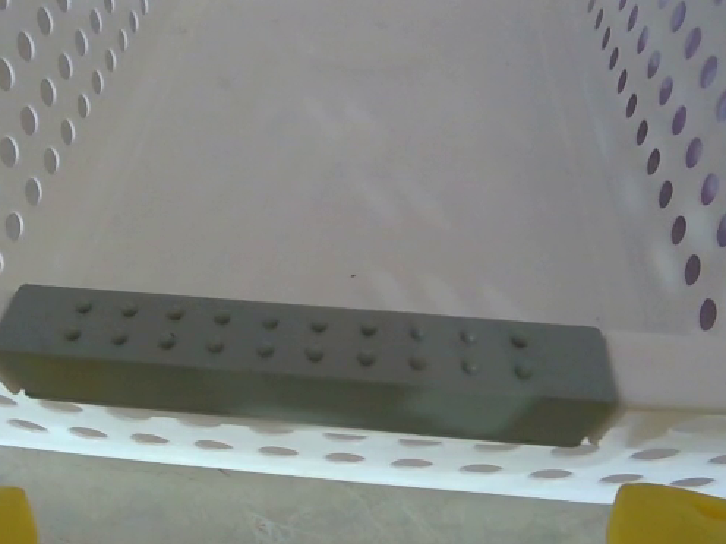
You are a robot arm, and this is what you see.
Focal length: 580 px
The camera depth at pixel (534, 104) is 9.5 inches.
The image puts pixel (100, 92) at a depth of 8.4 inches.
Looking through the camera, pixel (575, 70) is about 10.1 inches away.
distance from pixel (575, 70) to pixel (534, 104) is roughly 1.3 inches
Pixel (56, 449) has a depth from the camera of 5.3 inches.
